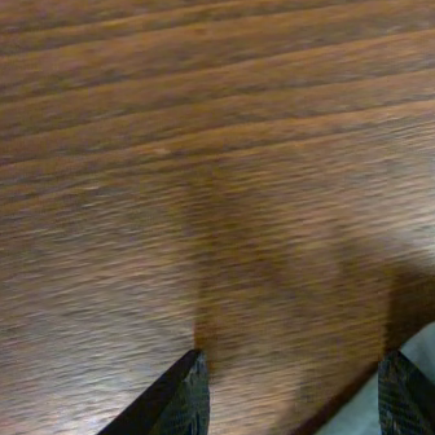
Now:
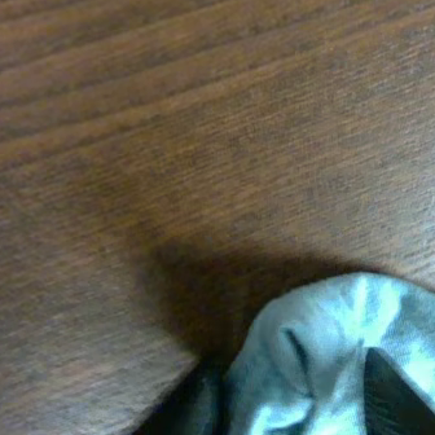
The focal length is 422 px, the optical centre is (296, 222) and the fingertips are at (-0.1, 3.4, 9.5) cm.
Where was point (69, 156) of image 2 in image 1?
[283, 147]
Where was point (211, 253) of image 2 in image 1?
[385, 258]
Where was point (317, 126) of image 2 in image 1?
out of view
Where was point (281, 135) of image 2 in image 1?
out of view
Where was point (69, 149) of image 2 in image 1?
[285, 141]
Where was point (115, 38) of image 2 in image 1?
[349, 45]
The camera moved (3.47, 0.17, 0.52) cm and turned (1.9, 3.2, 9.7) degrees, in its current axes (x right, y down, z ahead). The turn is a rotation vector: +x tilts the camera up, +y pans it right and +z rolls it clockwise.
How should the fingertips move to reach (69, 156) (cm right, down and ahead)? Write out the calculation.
Same point in image 1: (283, 147)
Lens distortion: small
Corrected for the turn = (283, 147) rotated by (-1.9, -3.2, -9.7) degrees = (248, 166)
Shift in x = 248 − 69 = 179 px
Pixels from centre = 248 − 296 = -48 px
Depth = (focal length × move right − pixels from centre × move ahead) ÷ shift = (422 × 3.47 − (-48) × 0.52) ÷ 179 = (1464.34 − (-24.96)) ÷ 179 = 1489.3 ÷ 179 = 8.3 cm
Right of the camera = (x − centre x) × depth ÷ focal length = (69 − 296) × 8.3 ÷ 422 = -4.5 cm
Down from the camera = (y − centre y) × depth ÷ focal length = (156 − 222) × 8.3 ÷ 422 = -1.3 cm
Offset = (right, down, depth) − fingertips = (-4.5, -1.3, 8.3) − (-0.1, 3.4, 9.5) = (-4.4, -4.7, -1.2) cm
Between the fingers? no
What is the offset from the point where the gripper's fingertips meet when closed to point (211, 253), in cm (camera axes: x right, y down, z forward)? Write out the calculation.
Same point in image 1: (385, 258)
Lens distortion: small
Corrected for the turn = (385, 258) rotated by (-1.9, -3.2, -9.7) degrees = (367, 258)
Shift in x = 367 − 211 = 156 px
Pixels from centre = 367 − 296 = 71 px
Depth = (focal length × move right − pixels from centre × move ahead) ÷ shift = (422 × 3.47 − 71 × 0.52) ÷ 156 = (1464.34 − 36.92) ÷ 156 = 1427.42 ÷ 156 = 9.2 cm
Right of the camera = (x − centre x) × depth ÷ focal length = (211 − 296) × 9.2 ÷ 422 = -1.9 cm
Down from the camera = (y − centre y) × depth ÷ focal length = (253 − 222) × 9.2 ÷ 422 = 0.7 cm
Offset = (right, down, depth) − fingertips = (-1.9, 0.7, 9.2) − (-0.1, 3.4, 9.5) = (-1.8, -2.7, -0.3) cm
Between the fingers? no
